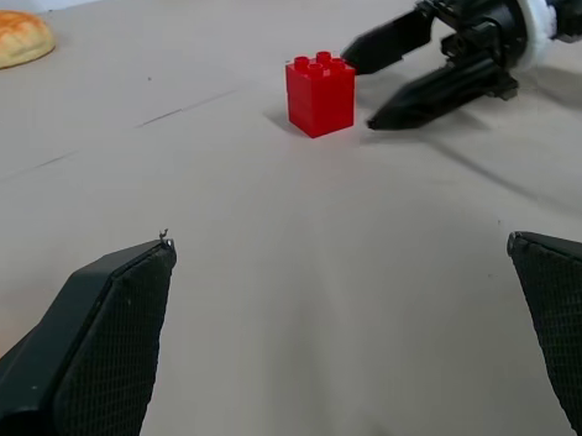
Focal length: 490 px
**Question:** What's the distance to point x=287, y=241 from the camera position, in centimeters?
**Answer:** 23 cm.

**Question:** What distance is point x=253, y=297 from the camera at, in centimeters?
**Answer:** 20 cm.

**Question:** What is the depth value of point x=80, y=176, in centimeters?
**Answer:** 28 cm.

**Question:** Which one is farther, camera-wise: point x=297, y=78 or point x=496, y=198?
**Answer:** Point x=297, y=78.

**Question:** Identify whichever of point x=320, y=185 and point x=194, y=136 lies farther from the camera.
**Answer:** Point x=194, y=136.

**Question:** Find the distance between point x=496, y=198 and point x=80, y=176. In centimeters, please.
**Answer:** 23 cm.

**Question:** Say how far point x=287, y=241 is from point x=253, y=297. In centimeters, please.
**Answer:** 4 cm.

